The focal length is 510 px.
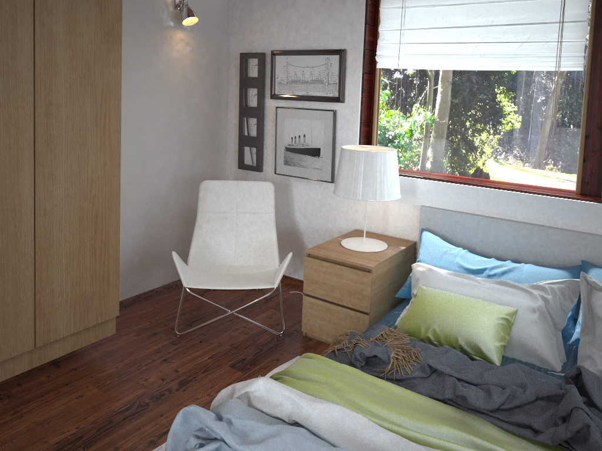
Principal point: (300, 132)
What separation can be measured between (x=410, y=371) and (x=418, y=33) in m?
2.06

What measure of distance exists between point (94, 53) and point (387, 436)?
1997 mm

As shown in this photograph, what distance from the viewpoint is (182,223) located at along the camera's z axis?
3.78 metres

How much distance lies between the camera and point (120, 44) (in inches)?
100.0

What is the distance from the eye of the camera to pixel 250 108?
389 cm

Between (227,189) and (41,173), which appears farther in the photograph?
(227,189)

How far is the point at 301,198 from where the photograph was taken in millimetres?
3714

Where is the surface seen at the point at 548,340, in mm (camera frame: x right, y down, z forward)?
(1073, 901, 2222)

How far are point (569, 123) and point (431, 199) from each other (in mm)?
884

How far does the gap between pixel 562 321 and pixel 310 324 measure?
1.31 meters

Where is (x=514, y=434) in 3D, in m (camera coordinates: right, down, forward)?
(0.67, 0.95, 1.61)

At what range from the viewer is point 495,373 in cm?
182

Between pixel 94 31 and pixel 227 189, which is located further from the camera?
pixel 227 189

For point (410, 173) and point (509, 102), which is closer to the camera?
point (509, 102)

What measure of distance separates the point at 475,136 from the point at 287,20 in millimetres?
1546

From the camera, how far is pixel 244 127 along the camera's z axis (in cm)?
395

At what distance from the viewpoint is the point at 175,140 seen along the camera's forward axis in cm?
366

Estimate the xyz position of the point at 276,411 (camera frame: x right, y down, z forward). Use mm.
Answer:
(-81, 921, 1693)

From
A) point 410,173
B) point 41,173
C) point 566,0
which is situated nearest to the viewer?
point 41,173

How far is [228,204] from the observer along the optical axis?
3.44m

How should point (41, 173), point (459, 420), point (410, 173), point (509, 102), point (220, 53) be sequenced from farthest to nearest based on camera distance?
point (220, 53)
point (410, 173)
point (509, 102)
point (41, 173)
point (459, 420)

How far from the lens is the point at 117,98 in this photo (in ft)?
8.36

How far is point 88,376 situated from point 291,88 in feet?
7.05
